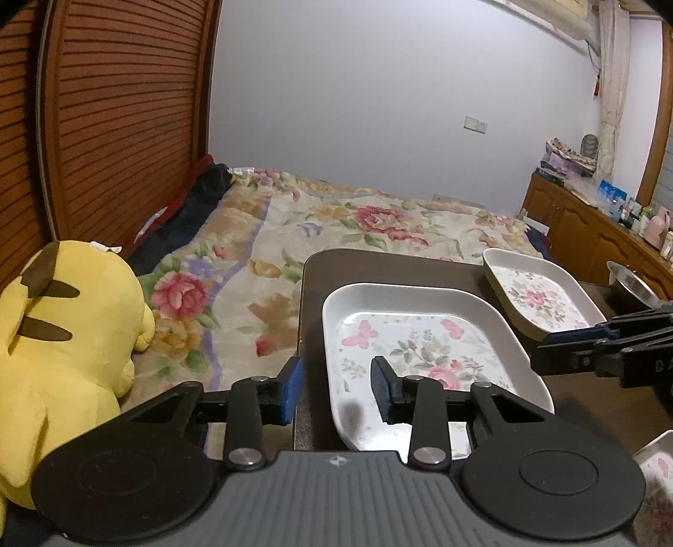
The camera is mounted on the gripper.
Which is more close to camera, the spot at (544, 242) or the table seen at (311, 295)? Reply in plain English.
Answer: Of the spot at (544, 242) and the table seen at (311, 295), nearest the camera position is the table seen at (311, 295).
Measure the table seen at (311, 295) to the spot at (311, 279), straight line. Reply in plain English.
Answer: The spot at (311, 279) lies at a distance from the table seen at (311, 295) of about 2.2 centimeters.
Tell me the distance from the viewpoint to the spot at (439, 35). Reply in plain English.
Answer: The camera sees the spot at (439, 35) at a depth of 141.9 centimeters.
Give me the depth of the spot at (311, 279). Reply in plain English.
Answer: Relative to the camera, the spot at (311, 279) sits at a depth of 27.7 centimeters.
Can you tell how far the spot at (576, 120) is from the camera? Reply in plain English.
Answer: The range from the camera to the spot at (576, 120) is 165.0 centimeters.
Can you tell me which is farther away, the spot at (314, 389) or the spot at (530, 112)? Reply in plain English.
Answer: Of the pair the spot at (314, 389) and the spot at (530, 112), the one farther out is the spot at (530, 112).
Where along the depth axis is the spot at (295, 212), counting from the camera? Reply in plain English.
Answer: The spot at (295, 212) is at a depth of 102.9 centimeters.
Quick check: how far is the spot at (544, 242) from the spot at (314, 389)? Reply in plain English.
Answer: A straight line from the spot at (544, 242) to the spot at (314, 389) would be 152.2 centimeters long.
